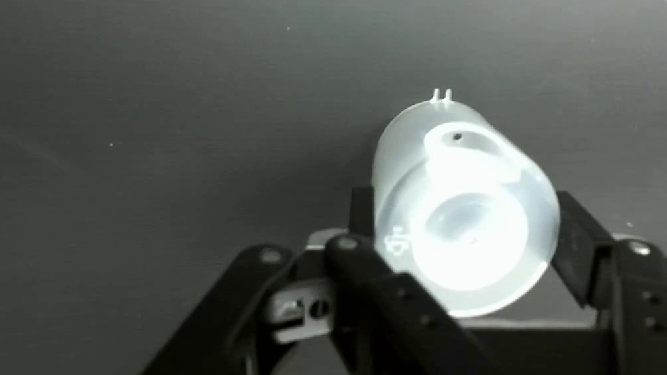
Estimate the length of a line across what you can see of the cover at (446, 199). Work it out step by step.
Real size ≈ 8.1 cm
Edge pixels: (379, 140), (537, 280)
Size in pixels = √((537 − 379)² + (280 − 140)²) = 211 px
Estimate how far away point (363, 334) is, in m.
0.101
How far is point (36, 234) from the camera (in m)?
0.221
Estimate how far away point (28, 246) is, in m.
0.222
